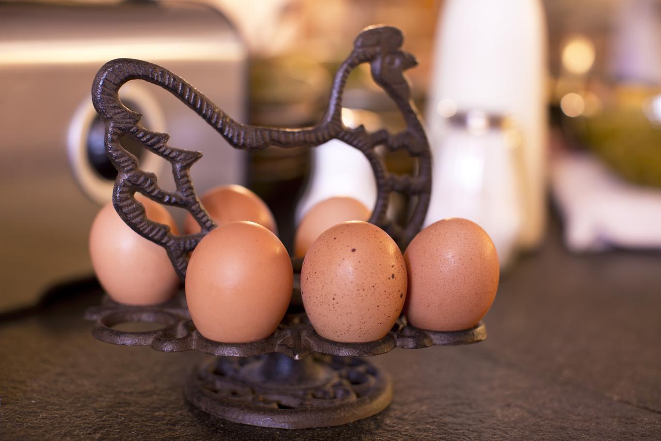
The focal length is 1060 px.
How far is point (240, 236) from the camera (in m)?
0.452
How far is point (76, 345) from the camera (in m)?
0.599
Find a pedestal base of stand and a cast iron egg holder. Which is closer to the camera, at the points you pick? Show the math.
Pedestal base of stand: pixel (288, 389), depth: about 50.7 cm
Cast iron egg holder: pixel (294, 350), depth: about 45.4 cm
Depths: 45.4 < 50.7
Closer: cast iron egg holder
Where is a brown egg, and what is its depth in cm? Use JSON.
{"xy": [353, 283], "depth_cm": 44.5}
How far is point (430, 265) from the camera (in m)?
0.471
